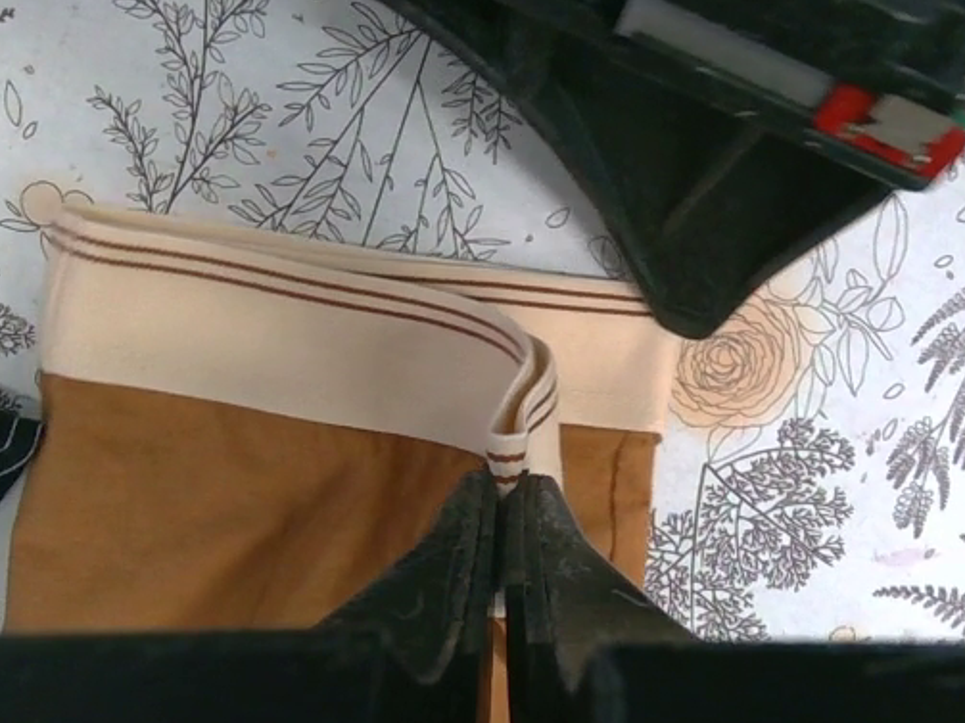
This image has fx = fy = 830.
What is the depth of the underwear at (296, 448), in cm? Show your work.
Physical size: about 14.7 cm
Opposite edges: (48, 420), (651, 488)
Size in pixels = sqrt((651 - 48)^2 + (488 - 420)^2) = 607 px
Depth = focal length * physical size / size in pixels = 830 * 14.7 / 607 = 20.1 cm
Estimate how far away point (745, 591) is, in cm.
22.5
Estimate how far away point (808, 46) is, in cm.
10.0
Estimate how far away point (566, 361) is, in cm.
20.1
